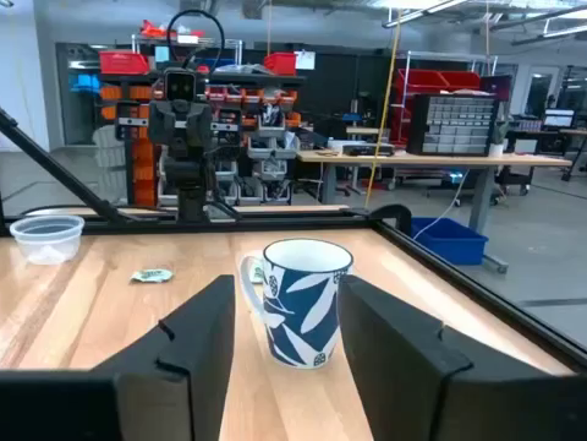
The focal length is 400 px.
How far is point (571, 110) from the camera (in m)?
5.046
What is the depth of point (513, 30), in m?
5.058
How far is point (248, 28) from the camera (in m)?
4.888
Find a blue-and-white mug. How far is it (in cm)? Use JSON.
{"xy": [291, 283], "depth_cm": 33.9}
